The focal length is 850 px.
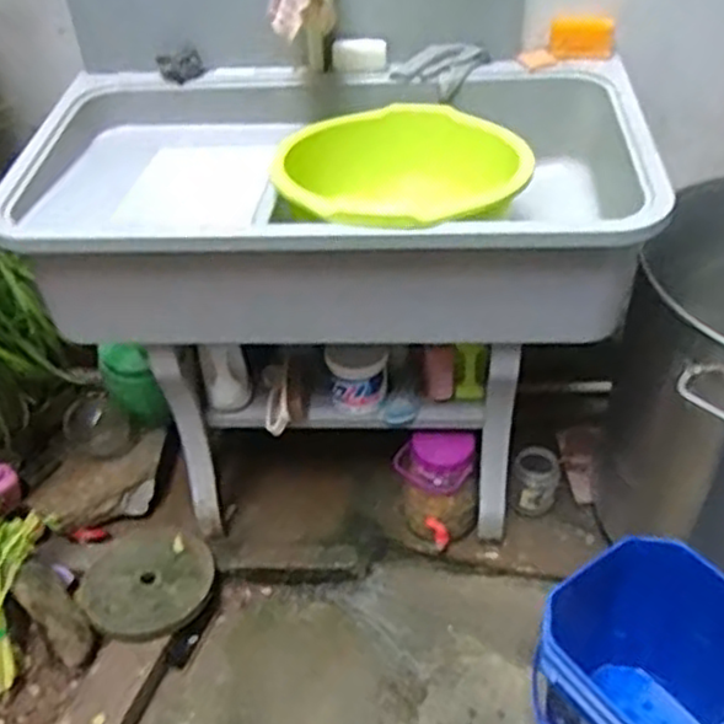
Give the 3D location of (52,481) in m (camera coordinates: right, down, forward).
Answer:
(-0.637, 0.245, 1.730)

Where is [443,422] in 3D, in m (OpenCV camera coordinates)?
(0.146, 0.108, 1.522)

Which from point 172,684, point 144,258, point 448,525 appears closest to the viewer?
point 144,258

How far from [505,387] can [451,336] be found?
149 millimetres

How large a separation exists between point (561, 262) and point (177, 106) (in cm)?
75.6

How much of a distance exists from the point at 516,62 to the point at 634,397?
62.7 centimetres

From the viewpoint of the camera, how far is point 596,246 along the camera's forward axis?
3.800 ft

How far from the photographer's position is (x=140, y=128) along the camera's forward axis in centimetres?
149.9

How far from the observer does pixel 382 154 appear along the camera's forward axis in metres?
1.391

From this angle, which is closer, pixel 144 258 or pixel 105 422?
pixel 144 258

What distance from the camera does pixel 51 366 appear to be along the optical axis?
5.123 ft

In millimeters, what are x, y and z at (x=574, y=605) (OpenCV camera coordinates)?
(306, 350, 1219)

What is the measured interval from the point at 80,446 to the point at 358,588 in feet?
2.128

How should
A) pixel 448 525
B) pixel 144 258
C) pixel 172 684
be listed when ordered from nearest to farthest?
pixel 144 258
pixel 172 684
pixel 448 525

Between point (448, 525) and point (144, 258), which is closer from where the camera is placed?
point (144, 258)

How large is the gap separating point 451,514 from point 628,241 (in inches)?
26.18

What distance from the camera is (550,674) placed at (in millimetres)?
1189

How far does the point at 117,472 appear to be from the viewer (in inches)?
68.97

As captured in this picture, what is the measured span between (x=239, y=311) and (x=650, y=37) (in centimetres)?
87.1

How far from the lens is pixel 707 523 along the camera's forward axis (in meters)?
1.455

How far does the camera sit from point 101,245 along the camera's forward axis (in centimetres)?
116.0

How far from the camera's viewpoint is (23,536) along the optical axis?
1.513 metres

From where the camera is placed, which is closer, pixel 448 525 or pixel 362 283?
pixel 362 283
